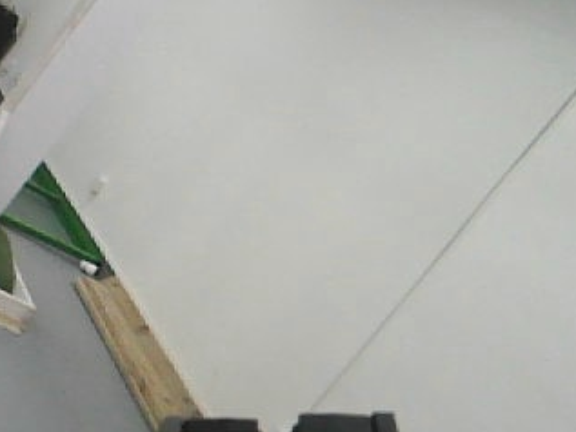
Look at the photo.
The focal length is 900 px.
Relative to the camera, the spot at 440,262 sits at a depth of 9 feet.
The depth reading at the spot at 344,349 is 11 feet.
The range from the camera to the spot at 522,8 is 11 feet.
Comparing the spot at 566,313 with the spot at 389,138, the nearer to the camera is the spot at 566,313.
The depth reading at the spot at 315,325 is 11 feet.
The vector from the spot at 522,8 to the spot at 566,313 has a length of 5 feet.
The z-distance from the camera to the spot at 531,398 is 7 feet.
